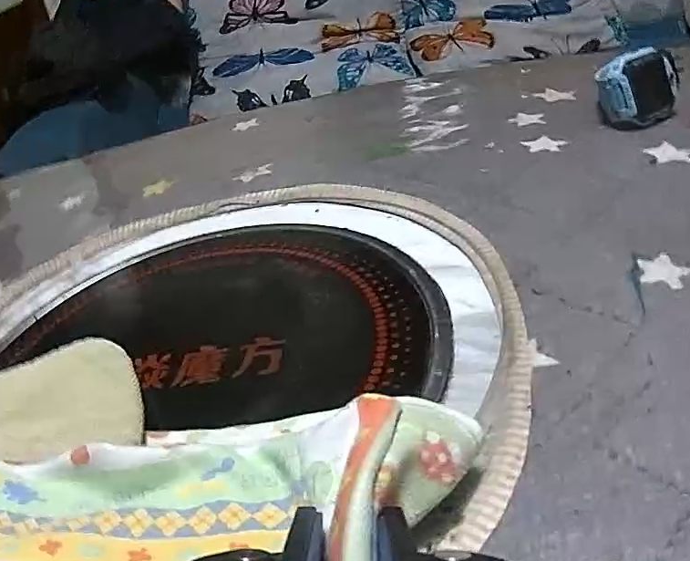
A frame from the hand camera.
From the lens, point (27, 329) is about 33.7 cm away.
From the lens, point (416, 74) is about 167.9 cm away.
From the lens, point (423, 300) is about 27.5 cm away.
